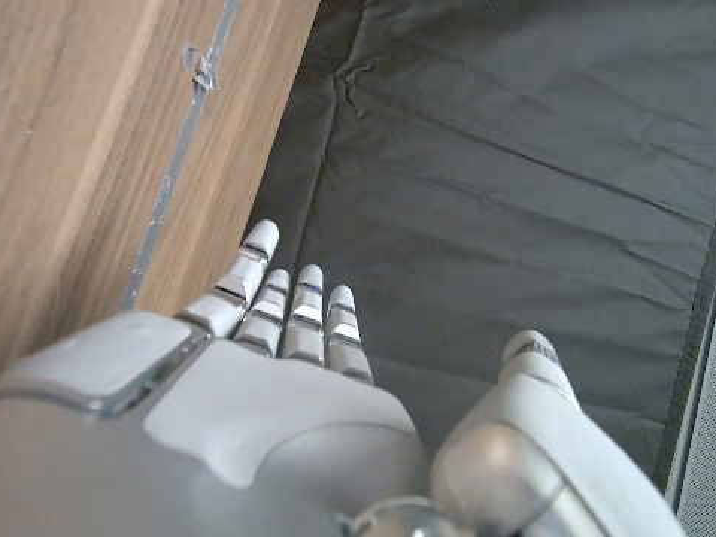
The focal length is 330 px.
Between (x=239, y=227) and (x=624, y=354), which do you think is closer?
(x=239, y=227)

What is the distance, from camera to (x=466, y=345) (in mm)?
563

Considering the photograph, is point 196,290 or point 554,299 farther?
point 554,299

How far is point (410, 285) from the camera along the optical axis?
1.810 feet

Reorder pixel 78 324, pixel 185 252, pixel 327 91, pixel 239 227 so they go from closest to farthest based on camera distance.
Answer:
pixel 78 324
pixel 185 252
pixel 239 227
pixel 327 91

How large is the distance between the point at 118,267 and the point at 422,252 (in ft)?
1.43

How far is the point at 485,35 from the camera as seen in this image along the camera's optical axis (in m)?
0.59

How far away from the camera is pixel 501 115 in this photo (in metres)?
0.59

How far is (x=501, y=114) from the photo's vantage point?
588mm

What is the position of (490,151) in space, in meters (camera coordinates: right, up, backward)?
(0.225, 0.185, -0.582)

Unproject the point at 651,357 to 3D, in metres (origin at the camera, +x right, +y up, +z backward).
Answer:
(0.533, -0.151, -0.615)

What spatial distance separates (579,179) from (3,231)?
0.73 m

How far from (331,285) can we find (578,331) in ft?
1.45

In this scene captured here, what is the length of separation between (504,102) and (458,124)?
0.307ft

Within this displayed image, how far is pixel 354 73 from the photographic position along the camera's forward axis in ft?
1.81

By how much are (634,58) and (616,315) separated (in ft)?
1.42

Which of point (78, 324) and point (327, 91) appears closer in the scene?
point (78, 324)

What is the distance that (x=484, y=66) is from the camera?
587 mm

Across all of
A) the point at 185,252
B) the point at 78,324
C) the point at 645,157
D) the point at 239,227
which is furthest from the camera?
the point at 645,157

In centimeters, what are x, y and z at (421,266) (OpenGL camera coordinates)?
(10.5, 0.3, -55.6)

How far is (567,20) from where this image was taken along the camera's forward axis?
2.017 feet

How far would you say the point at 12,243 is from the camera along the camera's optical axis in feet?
0.44

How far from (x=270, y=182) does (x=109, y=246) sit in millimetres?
344
